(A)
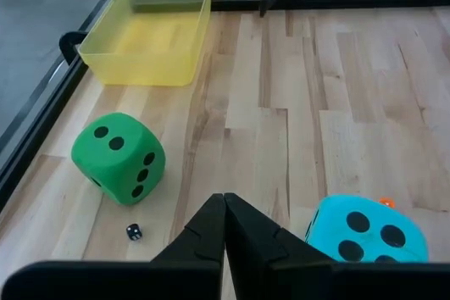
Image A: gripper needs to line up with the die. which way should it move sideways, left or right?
right
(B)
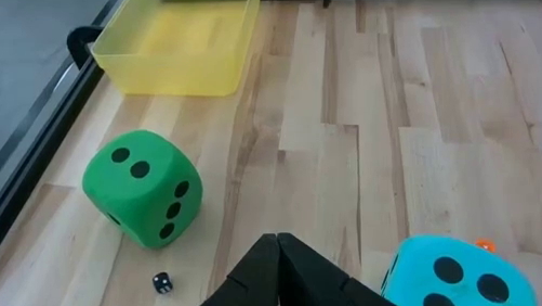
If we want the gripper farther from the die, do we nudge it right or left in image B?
left
